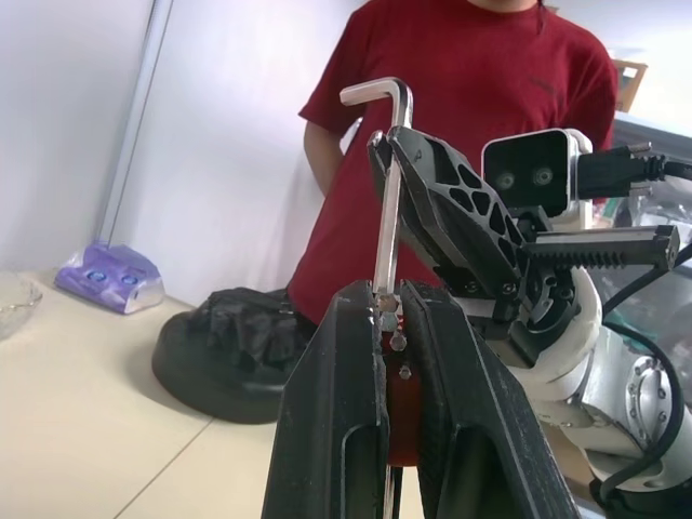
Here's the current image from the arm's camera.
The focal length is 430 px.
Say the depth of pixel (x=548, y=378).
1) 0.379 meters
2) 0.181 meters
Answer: 2
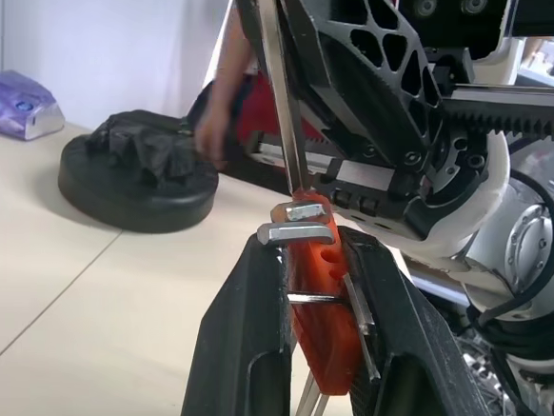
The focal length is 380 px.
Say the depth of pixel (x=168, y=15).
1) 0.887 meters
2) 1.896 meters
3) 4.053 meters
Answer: 1
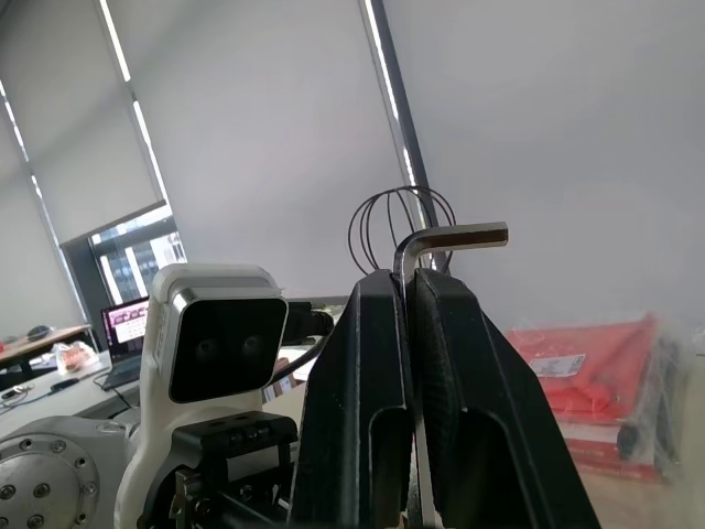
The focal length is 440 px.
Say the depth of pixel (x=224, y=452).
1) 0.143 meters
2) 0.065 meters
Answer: 1
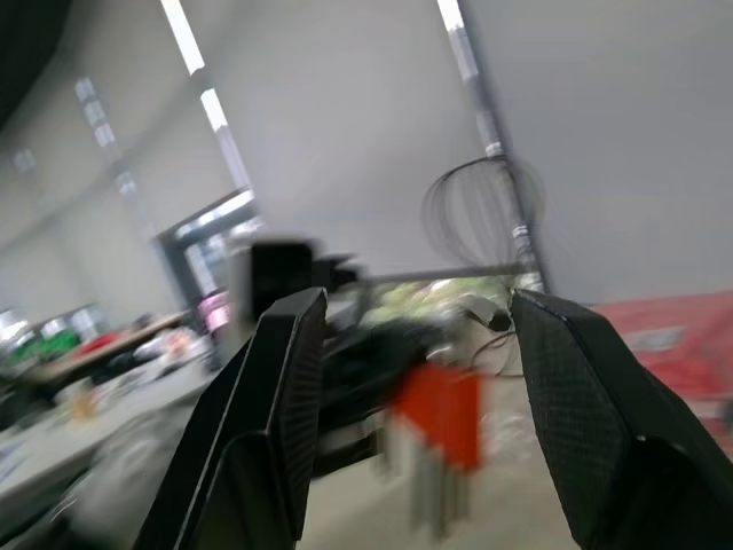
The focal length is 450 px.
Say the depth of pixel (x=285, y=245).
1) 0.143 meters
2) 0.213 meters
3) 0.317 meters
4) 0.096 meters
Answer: 2
